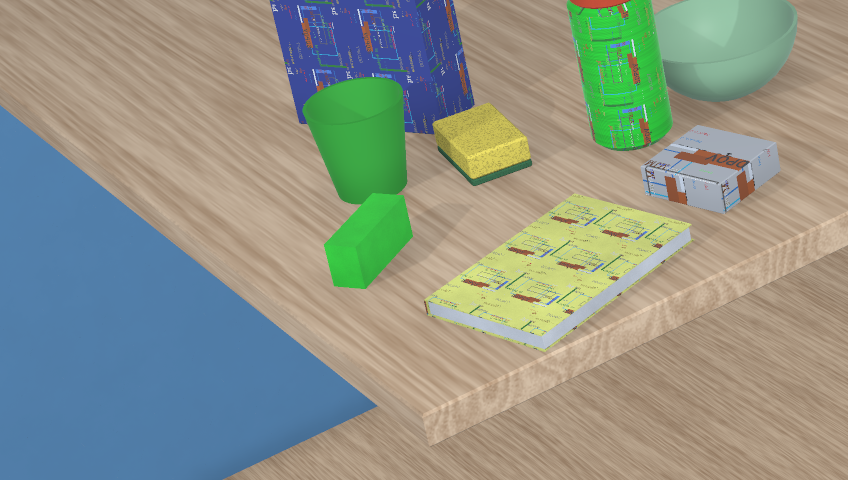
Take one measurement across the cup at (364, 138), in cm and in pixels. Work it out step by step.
Real span: about 7.4 cm
Endpoints: (320, 151), (404, 128)
Span in the image = sqrt((404 - 320)^2 + (151 - 128)^2) = 87 px
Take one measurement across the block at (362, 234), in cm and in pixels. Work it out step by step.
Real span: about 4.9 cm
Endpoints: (347, 220), (390, 260)
Span in the image = sqrt((390 - 347)^2 + (260 - 220)^2) = 59 px
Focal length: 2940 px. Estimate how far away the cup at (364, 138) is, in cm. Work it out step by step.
Depth = focal length * real span / span in the image = 2940 * 7.4 / 87 = 250.1 cm
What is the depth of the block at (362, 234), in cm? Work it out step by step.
Depth = focal length * real span / span in the image = 2940 * 4.9 / 59 = 244.2 cm
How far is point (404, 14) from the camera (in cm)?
254.1
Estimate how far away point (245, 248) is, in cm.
247.8
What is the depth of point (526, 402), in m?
3.82
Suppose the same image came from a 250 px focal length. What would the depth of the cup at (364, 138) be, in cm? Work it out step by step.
Depth = focal length * real span / span in the image = 250 * 7.4 / 87 = 21.3 cm
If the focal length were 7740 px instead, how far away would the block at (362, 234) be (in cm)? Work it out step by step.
Depth = focal length * real span / span in the image = 7740 * 4.9 / 59 = 642.8 cm
